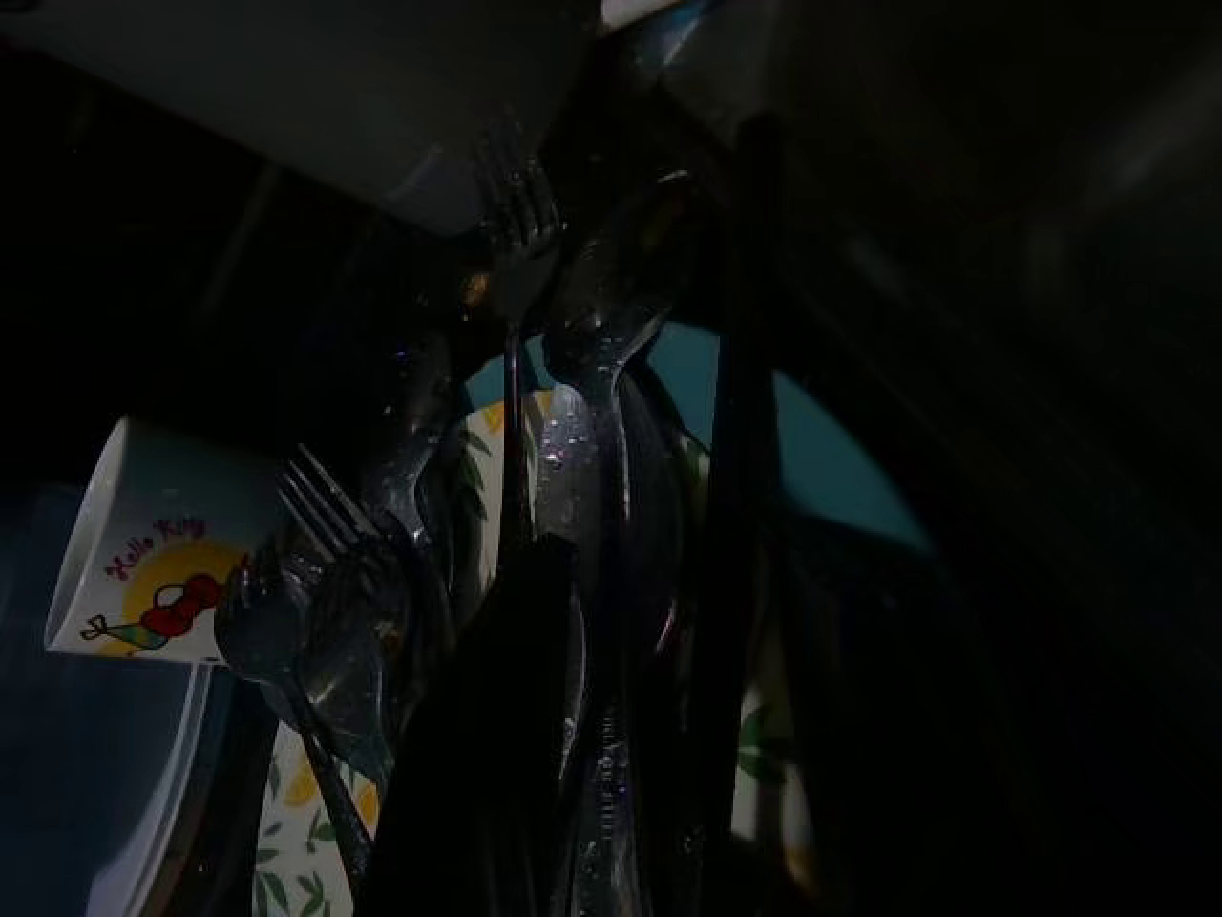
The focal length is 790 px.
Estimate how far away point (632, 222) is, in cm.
17.5
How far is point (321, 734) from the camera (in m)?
0.175
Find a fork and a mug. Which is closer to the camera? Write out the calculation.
Fork: pixel (524, 228), depth ≈ 19.8 cm
Mug: pixel (176, 507), depth ≈ 26.0 cm
Compare the depths: 19.8 < 26.0
Answer: fork
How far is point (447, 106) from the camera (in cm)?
24.5
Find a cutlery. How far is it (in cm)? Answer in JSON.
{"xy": [256, 612], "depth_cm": 21.4}
